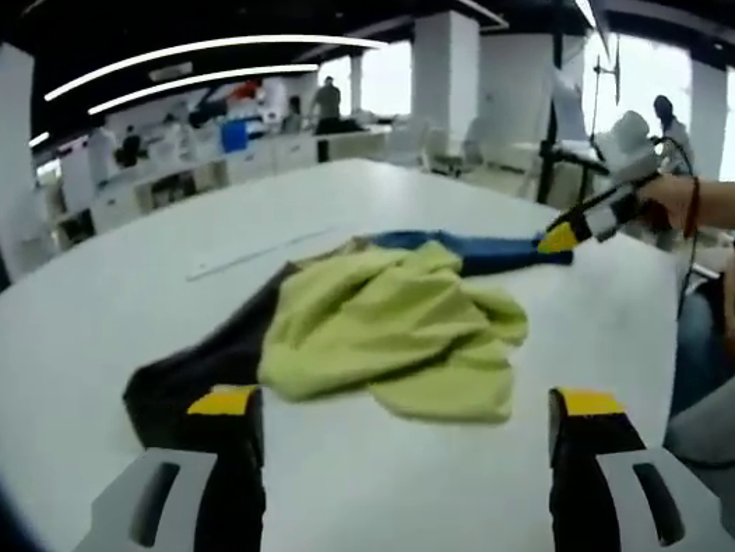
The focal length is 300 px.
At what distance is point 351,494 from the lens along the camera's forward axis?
0.163m

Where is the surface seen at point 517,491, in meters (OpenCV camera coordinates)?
(0.097, 0.150, 0.145)

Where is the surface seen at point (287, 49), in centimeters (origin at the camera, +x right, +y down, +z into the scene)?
(-184.3, -463.1, 470.6)

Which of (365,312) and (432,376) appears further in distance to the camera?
(365,312)

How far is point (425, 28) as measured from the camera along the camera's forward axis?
11.080 feet

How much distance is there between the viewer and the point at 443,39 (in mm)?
3258

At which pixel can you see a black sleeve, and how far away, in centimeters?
(183, 379), 23.2 centimeters

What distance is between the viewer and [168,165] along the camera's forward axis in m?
1.770

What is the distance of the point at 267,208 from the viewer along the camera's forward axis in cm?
67.4

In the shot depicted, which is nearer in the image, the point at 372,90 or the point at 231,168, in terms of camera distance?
the point at 231,168

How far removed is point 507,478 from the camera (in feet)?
0.511

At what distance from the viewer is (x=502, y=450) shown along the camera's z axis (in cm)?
17.6

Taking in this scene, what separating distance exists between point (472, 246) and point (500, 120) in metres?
4.798

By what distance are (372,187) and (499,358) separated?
62.8 centimetres

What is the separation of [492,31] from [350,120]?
11.251 feet

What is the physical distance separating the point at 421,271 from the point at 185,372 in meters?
0.290

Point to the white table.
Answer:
(113, 301)

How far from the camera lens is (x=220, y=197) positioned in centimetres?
82.1

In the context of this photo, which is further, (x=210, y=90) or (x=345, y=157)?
(x=210, y=90)
